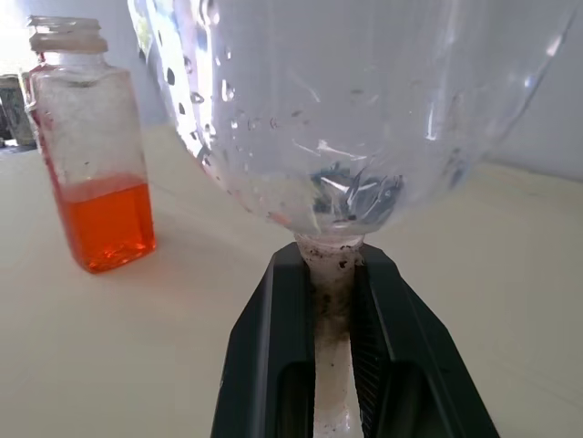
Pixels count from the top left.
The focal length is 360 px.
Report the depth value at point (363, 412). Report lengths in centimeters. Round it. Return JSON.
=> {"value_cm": 7}
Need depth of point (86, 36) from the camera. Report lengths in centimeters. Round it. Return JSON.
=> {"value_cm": 21}
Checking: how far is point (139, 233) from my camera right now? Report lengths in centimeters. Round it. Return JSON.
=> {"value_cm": 27}
